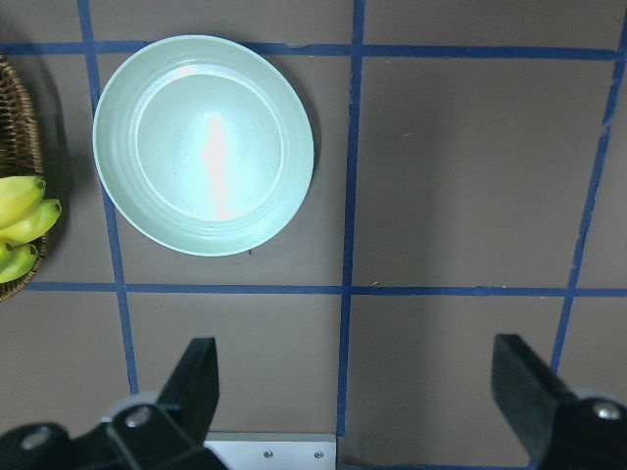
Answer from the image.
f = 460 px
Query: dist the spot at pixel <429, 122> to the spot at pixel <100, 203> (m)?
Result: Close to 0.328 meters.
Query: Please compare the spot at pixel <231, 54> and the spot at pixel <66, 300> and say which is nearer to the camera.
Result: The spot at pixel <231, 54>, I think.
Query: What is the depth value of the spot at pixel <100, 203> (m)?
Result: About 0.451 meters.
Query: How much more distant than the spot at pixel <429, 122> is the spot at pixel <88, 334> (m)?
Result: 0.073 meters, approximately.
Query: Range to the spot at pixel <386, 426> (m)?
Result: Approximately 0.544 meters.
